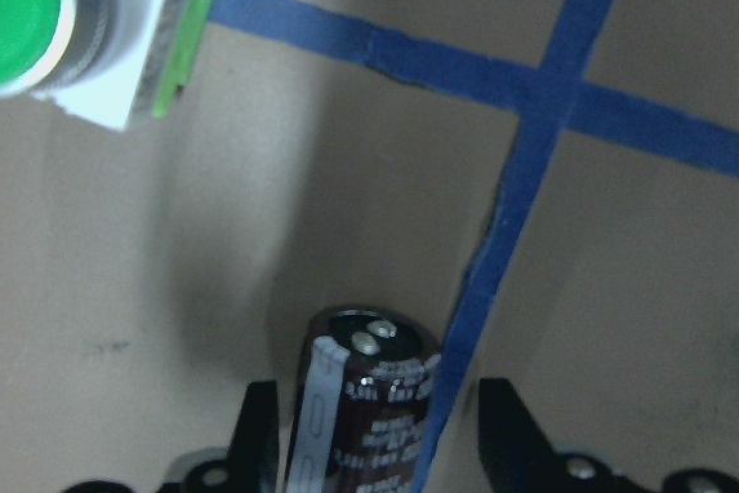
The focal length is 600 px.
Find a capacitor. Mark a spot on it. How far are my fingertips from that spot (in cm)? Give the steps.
Where the fingertips would meet: at (375, 412), depth ≈ 16.0 cm
Capacitor: at (368, 358), depth ≈ 12.8 cm
Ahead = object depth - fingertip depth = 12.8 - 16.0 = -3.2 cm
Right of the fingertips ≈ -0.4 cm
Down from the fingertips ≈ -2.4 cm
Straight-line distance = √(ahead² + right² + down²) = √((-3.2)² + (-0.4)² + (-2.4)²) = 4.0 cm
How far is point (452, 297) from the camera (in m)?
0.149
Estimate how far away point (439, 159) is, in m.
0.139
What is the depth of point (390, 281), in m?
0.148
